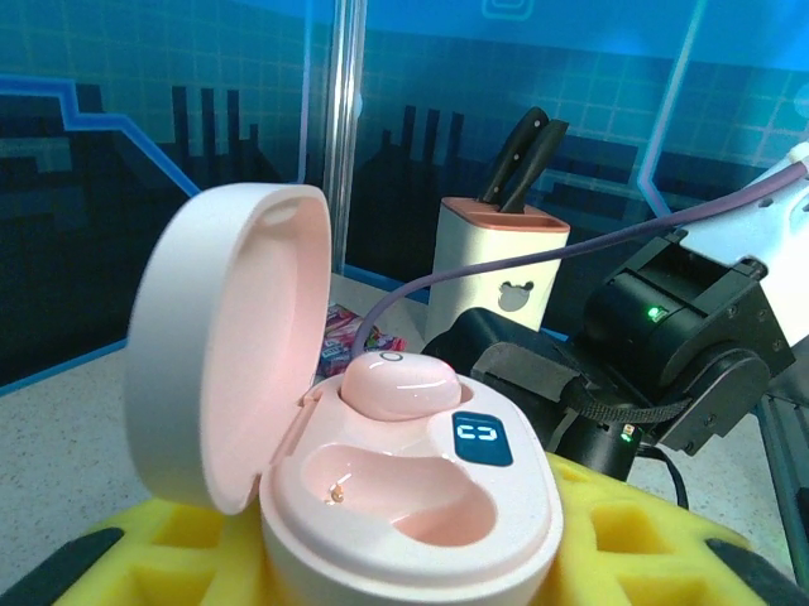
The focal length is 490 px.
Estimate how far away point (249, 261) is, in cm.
6.9
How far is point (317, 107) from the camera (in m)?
0.82
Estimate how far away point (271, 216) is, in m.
0.07
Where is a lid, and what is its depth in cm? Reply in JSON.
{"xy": [243, 232], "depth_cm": 5.0}
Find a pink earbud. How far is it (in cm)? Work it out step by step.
Position in the image: (388, 385)
Endpoints: (341, 386), (460, 386)
Span in the image = 460 − 341 = 119 px
Real span ≈ 2.0 cm
Distance from the camera = focal length × real span ÷ span in the image = 490 × 2.0 ÷ 119 = 8.2 cm
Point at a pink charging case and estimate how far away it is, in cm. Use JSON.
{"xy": [431, 510], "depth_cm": 6.3}
